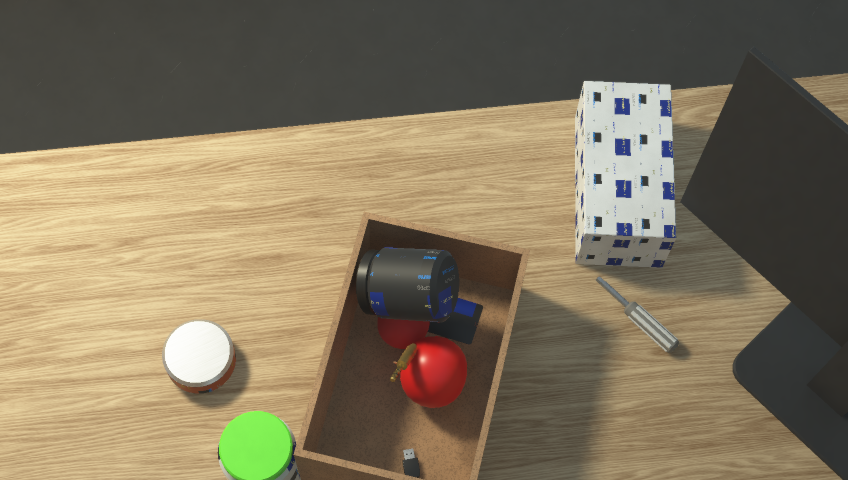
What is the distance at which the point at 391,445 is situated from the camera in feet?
5.151

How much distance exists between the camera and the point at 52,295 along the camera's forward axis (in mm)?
1642

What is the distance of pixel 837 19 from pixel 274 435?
1682mm

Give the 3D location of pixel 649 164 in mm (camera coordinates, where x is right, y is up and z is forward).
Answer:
(275, 92, 1619)

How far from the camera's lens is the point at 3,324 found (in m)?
1.626

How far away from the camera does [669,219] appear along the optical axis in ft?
5.217

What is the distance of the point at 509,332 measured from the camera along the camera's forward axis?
1504mm

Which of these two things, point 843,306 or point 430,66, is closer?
point 843,306

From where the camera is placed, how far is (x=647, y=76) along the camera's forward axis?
8.502 ft

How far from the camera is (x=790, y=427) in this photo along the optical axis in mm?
1580

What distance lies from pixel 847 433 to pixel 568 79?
1167mm

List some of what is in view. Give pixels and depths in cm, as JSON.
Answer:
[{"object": "jar", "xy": [408, 284], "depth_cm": 148.7}]

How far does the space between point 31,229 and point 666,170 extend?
2.612 feet

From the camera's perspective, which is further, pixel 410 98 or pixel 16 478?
pixel 410 98

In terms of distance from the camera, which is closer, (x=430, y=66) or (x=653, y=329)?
(x=653, y=329)

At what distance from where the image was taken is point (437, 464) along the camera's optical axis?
1562mm

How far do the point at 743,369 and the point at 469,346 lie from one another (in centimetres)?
33.2

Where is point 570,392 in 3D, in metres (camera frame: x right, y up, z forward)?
(0.177, -0.184, 1.602)
